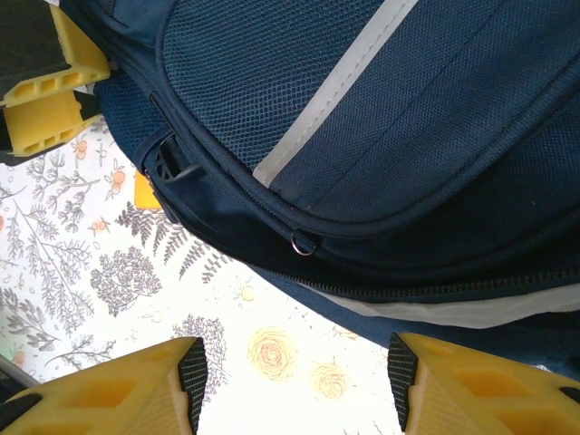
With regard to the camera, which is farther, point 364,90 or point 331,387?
point 331,387

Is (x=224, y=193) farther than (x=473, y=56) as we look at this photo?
Yes

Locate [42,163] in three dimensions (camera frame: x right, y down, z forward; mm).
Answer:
(-243, -52, 339)

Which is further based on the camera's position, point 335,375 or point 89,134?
point 89,134

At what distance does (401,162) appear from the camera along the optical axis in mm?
120

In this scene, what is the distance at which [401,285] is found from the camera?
12.8 cm

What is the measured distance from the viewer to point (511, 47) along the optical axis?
10.4cm

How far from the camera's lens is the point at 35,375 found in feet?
1.03

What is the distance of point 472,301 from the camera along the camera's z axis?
0.373 ft

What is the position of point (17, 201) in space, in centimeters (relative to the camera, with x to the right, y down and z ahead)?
(-27.3, -1.5, 34.7)

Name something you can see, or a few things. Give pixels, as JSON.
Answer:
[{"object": "small metal ring", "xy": [304, 241]}]

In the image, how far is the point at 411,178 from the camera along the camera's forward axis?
0.12 metres

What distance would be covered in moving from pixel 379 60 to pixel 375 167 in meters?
0.04

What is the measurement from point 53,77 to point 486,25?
19.9 centimetres

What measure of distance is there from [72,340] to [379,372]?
10.11 inches

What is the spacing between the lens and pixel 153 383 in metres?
0.07

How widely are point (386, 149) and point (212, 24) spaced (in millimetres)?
95

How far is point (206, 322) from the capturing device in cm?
25.3
